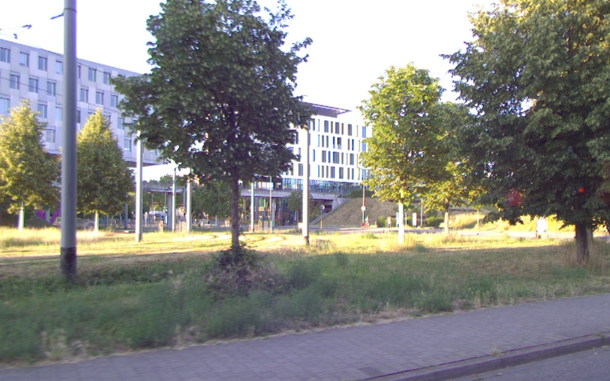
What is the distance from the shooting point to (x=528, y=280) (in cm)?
991

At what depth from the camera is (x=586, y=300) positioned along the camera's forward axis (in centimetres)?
839

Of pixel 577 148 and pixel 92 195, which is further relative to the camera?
pixel 92 195

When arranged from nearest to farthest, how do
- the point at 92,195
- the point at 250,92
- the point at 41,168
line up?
the point at 250,92 → the point at 41,168 → the point at 92,195

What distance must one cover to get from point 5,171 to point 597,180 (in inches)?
1413

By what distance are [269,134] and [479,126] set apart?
7.30 meters

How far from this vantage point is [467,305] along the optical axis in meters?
7.66

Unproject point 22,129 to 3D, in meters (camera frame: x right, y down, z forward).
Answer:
(-21.10, -4.35, 36.25)

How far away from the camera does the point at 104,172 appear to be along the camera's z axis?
40431mm

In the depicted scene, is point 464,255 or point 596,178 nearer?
point 596,178

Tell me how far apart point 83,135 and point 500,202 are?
35851 mm

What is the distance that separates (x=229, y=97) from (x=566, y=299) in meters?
7.02

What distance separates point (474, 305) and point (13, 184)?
36620 mm

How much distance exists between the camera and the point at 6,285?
30.3ft

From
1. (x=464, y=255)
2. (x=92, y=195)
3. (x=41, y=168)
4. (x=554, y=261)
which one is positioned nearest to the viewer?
(x=554, y=261)

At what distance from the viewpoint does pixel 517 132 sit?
44.8 ft

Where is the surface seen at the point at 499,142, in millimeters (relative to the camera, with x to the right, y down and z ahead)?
(5266, -1242, 13182)

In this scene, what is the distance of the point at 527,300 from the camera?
26.9 ft

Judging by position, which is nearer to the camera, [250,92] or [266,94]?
[250,92]

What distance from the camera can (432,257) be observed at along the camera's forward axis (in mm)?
16675

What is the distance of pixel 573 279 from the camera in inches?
419

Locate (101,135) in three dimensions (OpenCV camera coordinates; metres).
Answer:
(-17.05, -4.42, 40.57)

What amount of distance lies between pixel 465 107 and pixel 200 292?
11541mm
